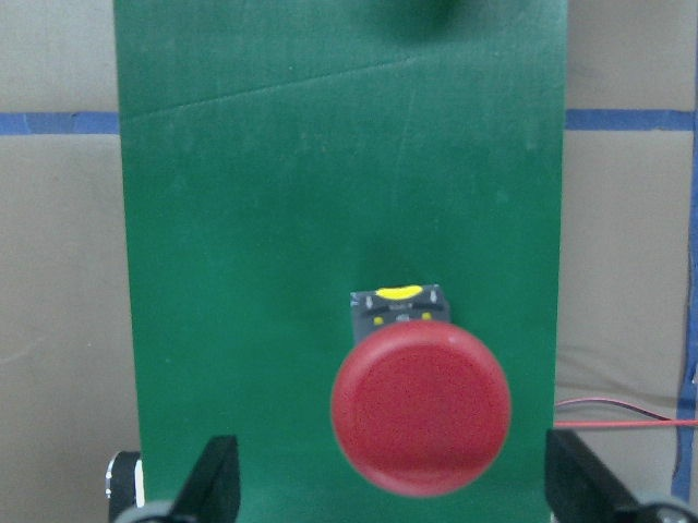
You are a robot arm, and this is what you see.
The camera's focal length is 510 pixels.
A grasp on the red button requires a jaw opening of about 5.6 cm.
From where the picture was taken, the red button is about 15.3 cm away.
